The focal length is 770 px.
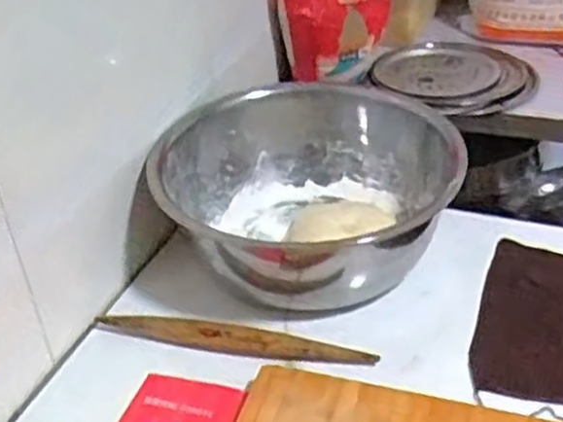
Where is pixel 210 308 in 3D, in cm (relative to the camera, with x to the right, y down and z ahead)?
(-9.4, 13.0, 102.7)

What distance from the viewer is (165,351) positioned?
2.971ft

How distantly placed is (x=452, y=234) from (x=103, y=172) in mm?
599

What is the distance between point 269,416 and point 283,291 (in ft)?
0.600

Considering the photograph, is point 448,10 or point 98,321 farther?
point 448,10

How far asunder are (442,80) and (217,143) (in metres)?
0.458

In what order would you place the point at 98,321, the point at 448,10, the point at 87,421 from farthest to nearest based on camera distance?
1. the point at 448,10
2. the point at 98,321
3. the point at 87,421

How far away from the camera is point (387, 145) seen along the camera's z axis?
3.671ft

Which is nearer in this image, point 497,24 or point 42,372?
point 42,372

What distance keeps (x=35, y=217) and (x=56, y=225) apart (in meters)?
0.038

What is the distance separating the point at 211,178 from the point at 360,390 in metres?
0.445

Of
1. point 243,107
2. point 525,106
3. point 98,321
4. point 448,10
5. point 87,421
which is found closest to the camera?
point 87,421

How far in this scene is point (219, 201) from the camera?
1.148 m

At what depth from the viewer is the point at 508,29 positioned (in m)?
1.470

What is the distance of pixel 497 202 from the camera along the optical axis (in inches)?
66.35

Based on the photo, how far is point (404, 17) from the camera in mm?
1521

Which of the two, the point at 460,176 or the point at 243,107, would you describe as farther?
the point at 243,107

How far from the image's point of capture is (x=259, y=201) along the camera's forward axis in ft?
3.862

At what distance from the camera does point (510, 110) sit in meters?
1.276

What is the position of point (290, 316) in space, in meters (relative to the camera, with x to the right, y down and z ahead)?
(0.011, 0.128, 0.943)

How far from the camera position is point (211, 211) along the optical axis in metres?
1.137

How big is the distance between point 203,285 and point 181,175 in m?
0.173

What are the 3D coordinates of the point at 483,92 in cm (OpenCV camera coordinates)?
(34.1, -20.0, 131.1)
